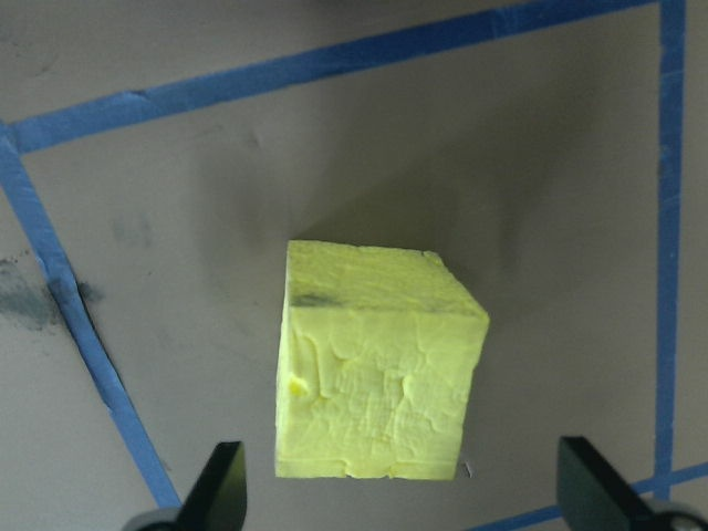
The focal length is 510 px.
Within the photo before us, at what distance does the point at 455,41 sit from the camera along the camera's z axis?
177 mm

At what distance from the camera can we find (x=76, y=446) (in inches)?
8.54

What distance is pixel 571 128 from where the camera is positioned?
194mm

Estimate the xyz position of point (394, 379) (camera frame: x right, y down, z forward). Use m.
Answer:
(0.010, 0.036, 0.154)

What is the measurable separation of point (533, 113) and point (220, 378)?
0.163 meters

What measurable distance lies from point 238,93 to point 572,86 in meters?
0.121

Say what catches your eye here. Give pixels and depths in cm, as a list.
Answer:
- yellow block (376, 377): 15.3 cm

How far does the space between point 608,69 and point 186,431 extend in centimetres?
22.3

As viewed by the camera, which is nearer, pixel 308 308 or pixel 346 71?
pixel 308 308

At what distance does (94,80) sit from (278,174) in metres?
0.067

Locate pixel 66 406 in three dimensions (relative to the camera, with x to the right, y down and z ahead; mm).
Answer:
(-121, 59, 210)

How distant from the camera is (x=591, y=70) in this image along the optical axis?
0.187 m

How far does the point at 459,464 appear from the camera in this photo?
247 mm

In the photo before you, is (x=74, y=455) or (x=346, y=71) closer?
(x=346, y=71)

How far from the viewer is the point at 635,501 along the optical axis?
11.0 centimetres

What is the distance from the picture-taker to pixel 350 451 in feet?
0.530

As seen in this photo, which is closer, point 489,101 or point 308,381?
point 308,381

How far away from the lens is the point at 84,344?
0.658ft
